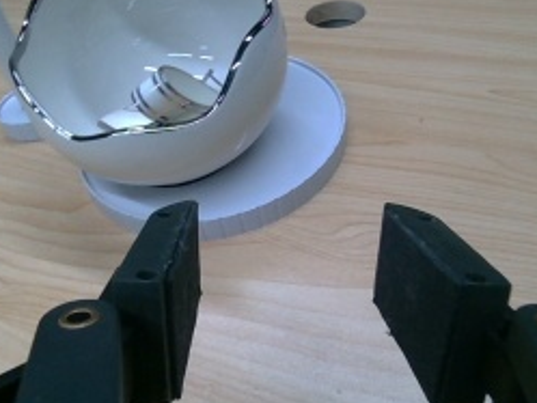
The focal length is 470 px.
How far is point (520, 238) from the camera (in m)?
0.220
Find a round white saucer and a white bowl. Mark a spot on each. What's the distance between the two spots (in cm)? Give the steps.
Round white saucer: pixel (281, 171), depth ≈ 25.3 cm
White bowl: pixel (186, 31), depth ≈ 27.5 cm
Offset in the image plane ≈ 10.1 cm
Depth offset = 27.5 − 25.3 = 2.2 cm
Straight-line distance = √(offset in the image plane² + depth offset²) = √(10.1² + 2.2²) = 10.3 cm
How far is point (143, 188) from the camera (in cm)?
26.4
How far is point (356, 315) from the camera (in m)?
0.207
